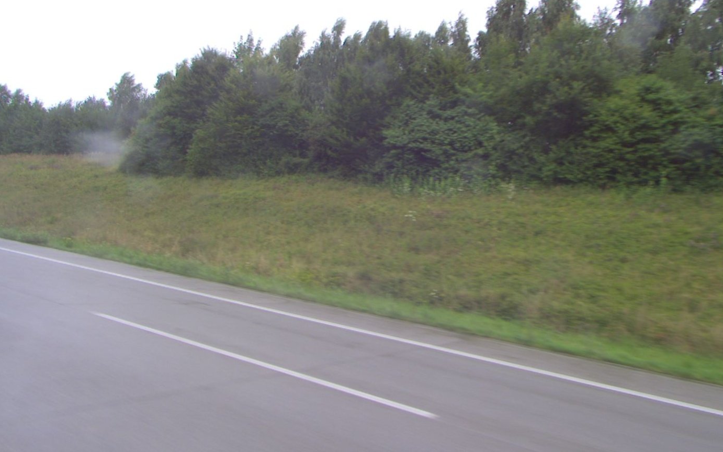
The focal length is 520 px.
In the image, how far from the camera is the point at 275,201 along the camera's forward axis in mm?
28437

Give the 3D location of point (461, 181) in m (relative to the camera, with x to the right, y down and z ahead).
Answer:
(5.04, -2.15, 25.79)

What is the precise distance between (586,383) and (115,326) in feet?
22.9

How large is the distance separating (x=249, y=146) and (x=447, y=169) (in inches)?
551

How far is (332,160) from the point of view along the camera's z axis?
32467mm

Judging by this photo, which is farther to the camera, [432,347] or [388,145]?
[388,145]

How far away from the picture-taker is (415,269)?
1819 cm

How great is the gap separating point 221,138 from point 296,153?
19.9ft

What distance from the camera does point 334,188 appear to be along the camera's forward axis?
97.3 feet

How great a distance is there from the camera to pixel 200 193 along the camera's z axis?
32.4 metres

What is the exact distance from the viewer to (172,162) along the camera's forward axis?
3850 cm

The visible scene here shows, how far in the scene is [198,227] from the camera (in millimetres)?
26522

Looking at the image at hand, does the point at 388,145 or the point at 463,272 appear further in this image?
the point at 388,145

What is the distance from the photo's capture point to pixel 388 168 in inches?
1130

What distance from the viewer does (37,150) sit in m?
18.7

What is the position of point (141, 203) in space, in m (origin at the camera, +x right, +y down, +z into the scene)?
(-13.76, -1.33, 33.19)

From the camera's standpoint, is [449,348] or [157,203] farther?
[157,203]

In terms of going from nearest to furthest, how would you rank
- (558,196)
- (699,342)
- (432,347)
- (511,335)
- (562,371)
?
(562,371) → (432,347) → (511,335) → (699,342) → (558,196)

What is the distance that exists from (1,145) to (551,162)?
22.0 m

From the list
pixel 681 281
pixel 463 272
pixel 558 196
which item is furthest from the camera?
pixel 558 196

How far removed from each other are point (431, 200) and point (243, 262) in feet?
35.0

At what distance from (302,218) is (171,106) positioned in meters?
18.9

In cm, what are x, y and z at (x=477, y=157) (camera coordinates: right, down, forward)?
(589, -330, 2600)
